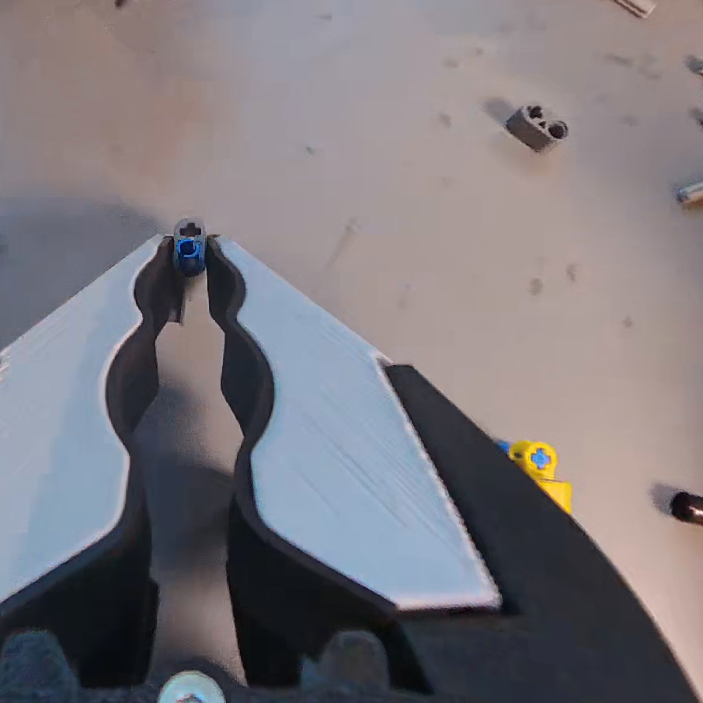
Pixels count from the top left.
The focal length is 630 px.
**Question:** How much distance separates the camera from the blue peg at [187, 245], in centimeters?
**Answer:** The camera is 14.4 cm from the blue peg at [187, 245].

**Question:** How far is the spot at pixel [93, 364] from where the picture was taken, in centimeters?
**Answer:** It's about 8.9 cm away.

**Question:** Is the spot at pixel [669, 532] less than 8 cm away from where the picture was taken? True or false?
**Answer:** False

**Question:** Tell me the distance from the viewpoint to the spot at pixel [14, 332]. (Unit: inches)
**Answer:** The camera is 5.5 in from the spot at pixel [14, 332].

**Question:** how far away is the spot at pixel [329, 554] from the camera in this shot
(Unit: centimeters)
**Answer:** Its depth is about 7.2 cm.

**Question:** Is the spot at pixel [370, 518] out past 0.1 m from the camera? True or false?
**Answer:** False

